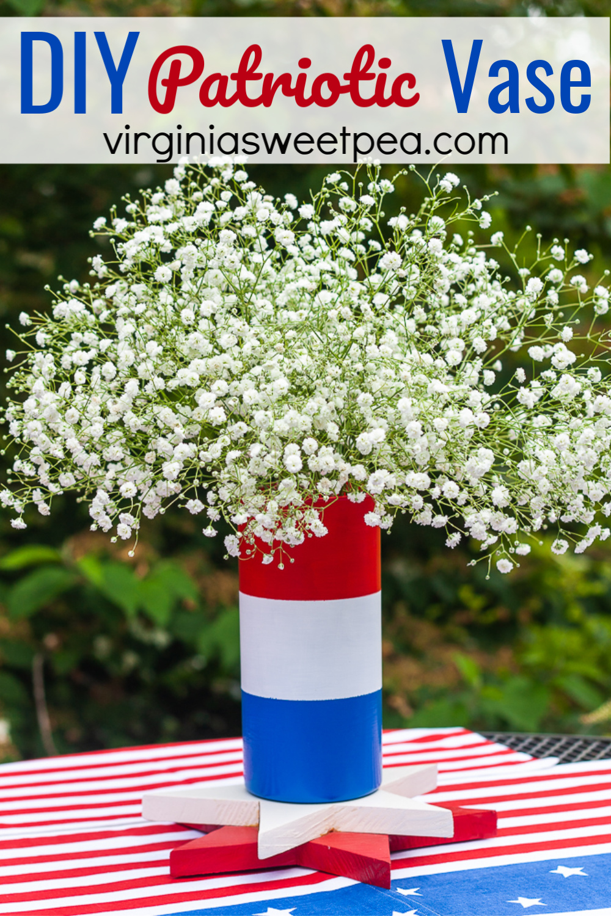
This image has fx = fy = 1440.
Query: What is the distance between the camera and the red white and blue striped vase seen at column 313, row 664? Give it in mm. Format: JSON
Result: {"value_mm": 743}
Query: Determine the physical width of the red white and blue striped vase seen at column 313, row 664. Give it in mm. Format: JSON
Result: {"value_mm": 72}
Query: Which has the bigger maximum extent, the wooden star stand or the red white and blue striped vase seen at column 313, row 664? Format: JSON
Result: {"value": "wooden star stand"}
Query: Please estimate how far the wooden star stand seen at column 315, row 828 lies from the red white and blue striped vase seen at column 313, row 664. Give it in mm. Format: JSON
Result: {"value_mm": 84}
